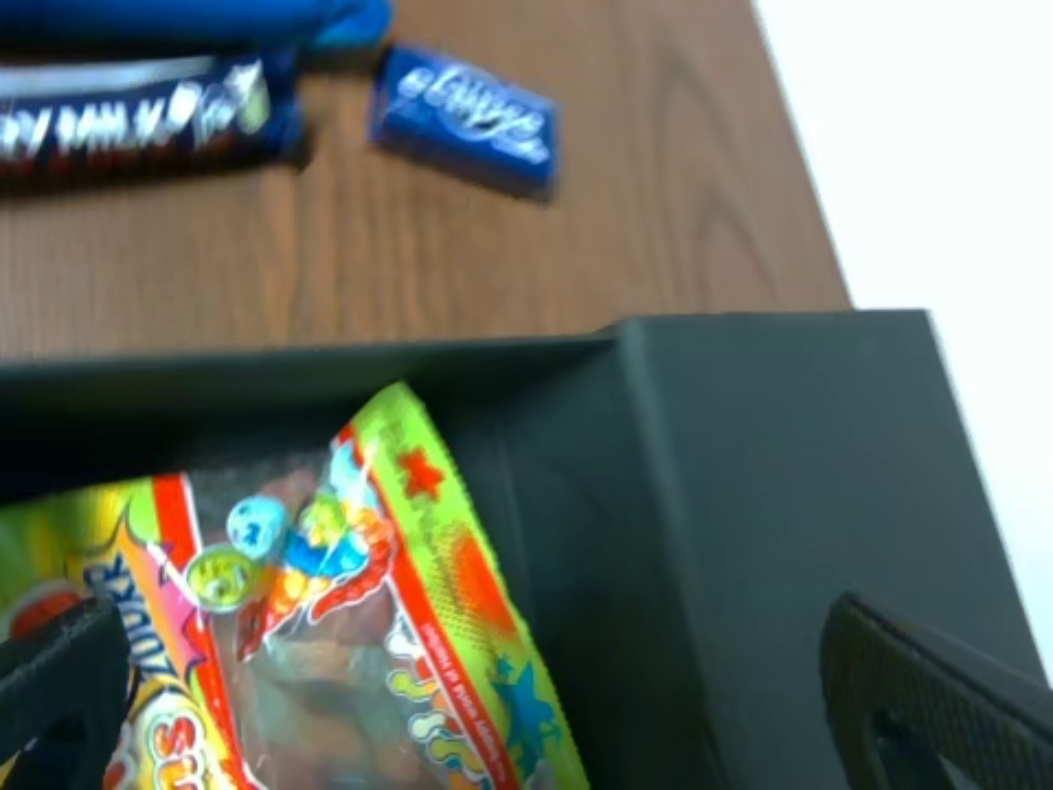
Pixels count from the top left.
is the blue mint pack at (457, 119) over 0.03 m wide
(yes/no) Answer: yes
